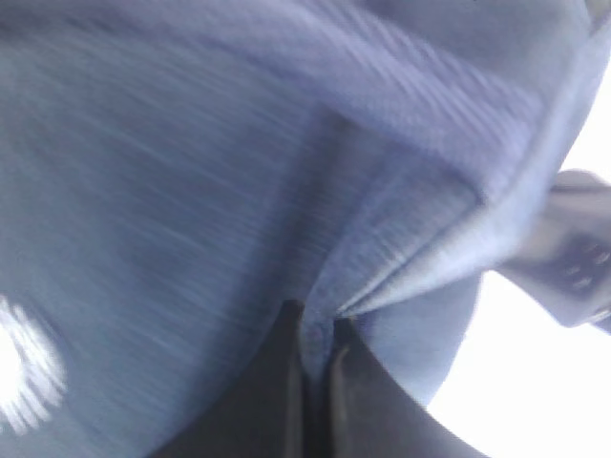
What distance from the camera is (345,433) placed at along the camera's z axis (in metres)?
0.07

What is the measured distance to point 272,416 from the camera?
7.1 cm

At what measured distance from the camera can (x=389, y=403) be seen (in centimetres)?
7.5

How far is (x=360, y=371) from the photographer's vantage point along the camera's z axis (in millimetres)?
85

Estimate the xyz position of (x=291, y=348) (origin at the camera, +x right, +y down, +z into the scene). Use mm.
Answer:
(-3, 27, 93)

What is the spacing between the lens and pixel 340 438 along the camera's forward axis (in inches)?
2.59

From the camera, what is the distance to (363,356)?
90 mm

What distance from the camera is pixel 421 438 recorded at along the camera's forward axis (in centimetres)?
6.5

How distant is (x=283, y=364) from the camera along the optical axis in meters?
0.09

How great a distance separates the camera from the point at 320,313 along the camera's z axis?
10.8cm
